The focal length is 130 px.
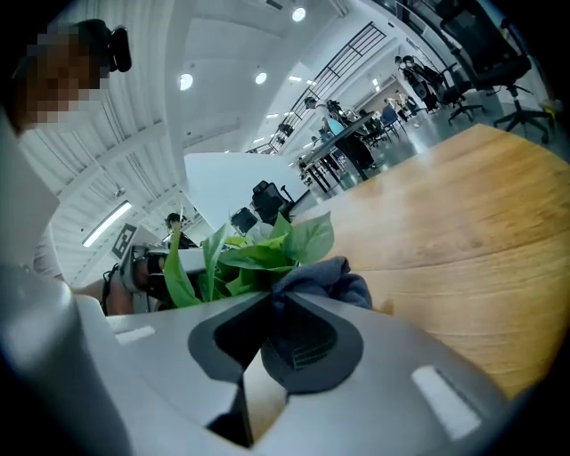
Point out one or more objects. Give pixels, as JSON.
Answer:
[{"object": "cloth", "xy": [324, 279]}, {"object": "leaves", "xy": [258, 254]}]

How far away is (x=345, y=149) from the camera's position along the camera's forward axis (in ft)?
3.517

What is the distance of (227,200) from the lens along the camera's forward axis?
10.931ft

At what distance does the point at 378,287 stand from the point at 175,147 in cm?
269.2

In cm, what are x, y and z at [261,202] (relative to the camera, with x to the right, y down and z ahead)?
(-44.2, -44.8, 269.8)

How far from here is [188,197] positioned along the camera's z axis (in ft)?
9.107

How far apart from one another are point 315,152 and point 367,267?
1.013m

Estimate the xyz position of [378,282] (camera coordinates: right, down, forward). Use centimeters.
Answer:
(13.7, 8.4, 16.2)

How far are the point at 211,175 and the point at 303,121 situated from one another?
4.698 metres

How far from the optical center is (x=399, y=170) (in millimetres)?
355

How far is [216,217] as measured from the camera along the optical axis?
298.4cm

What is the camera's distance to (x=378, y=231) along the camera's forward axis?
0.245 m

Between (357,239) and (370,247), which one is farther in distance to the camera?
(357,239)

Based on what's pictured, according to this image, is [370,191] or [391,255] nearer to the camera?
[391,255]

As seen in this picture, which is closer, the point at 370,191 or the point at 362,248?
the point at 362,248

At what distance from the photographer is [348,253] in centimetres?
26.7

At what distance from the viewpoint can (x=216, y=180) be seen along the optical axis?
11.007ft

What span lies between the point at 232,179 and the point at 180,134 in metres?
2.185
